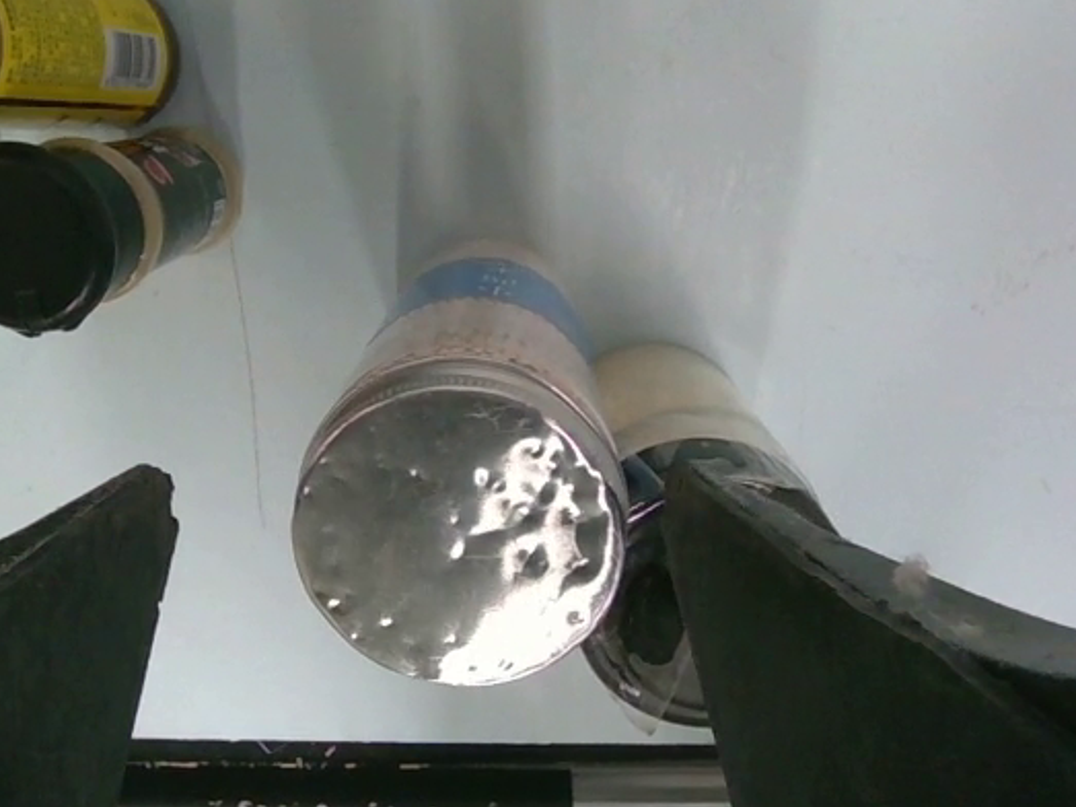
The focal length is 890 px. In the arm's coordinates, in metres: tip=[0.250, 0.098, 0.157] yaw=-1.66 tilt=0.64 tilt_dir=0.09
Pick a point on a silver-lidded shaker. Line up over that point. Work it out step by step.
Silver-lidded shaker: at (457, 523)
Going straight down, the gripper lands at: (416, 483)
Gap right in the picture ≈ 0.008 m
Gap up in the picture ≈ -0.005 m
Picture right, in the arm's axes = (cos(yaw), sin(yaw)) = (cos(-1.66), sin(-1.66)) = (-0.089, -0.996)
Picture up, in the arm's axes = (-sin(yaw), cos(yaw)) = (0.996, -0.089)
Move = gap right · picture right + gap up · picture up = 0.008 · (-0.089, -0.996) + (-0.005) · (0.996, -0.089) = (-0.006, -0.008) m
Target = tip + move = (0.250, 0.098) + (-0.006, -0.008) = (0.244, 0.090) m
Distance to move = √((-0.006)² + (-0.008)²) = 0.010 m
Lined up before moving (within 0.02 m)? 0.010 < 0.02, so yes
